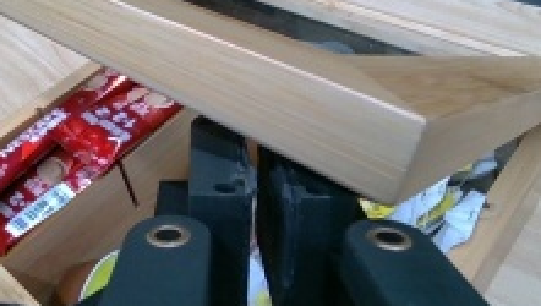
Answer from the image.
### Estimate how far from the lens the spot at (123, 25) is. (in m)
0.095 m

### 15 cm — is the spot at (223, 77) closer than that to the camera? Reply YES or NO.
YES

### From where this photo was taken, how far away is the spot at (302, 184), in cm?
8.2 cm

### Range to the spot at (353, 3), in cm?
44.4 cm

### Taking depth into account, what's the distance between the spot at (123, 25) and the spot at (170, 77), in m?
0.014 m

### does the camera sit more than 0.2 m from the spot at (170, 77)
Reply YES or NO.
NO

